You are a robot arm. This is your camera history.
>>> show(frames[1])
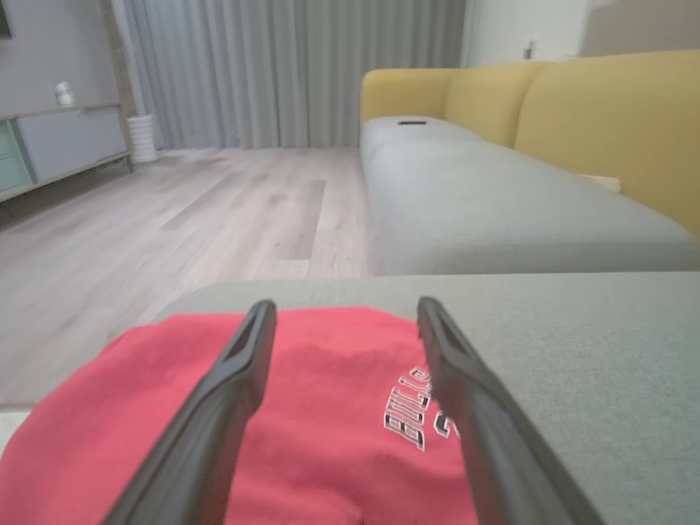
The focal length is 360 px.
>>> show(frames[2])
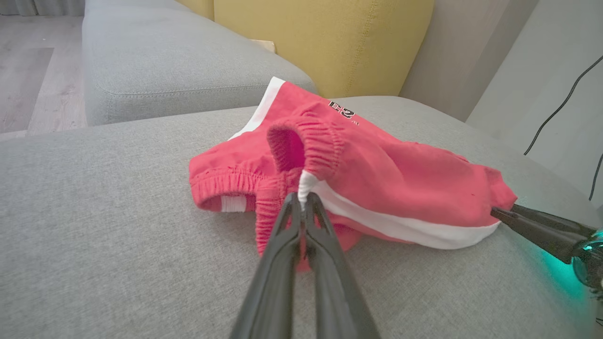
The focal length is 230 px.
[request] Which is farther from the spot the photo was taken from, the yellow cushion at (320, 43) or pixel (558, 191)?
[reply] The yellow cushion at (320, 43).
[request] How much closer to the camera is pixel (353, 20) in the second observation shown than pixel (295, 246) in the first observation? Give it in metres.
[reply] 0.84 metres.
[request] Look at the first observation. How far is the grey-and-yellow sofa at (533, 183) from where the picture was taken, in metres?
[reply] 0.87 metres.
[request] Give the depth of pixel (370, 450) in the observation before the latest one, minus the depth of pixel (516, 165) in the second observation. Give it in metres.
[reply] -0.21 metres.
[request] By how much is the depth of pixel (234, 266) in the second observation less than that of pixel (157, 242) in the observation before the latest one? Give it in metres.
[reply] 1.34 metres.
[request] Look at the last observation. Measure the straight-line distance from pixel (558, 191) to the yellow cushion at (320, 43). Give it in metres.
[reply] 0.67 metres.
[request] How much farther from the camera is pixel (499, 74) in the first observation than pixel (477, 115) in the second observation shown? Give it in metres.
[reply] 0.88 metres.
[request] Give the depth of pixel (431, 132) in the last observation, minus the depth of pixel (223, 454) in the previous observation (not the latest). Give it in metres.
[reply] 0.34 metres.
